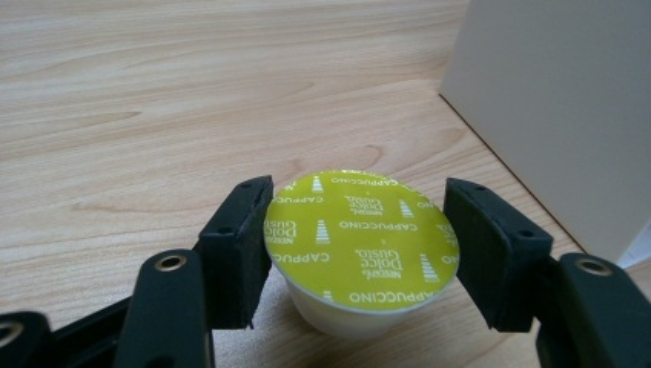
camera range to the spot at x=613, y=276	6.0 centimetres
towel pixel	no towel in view
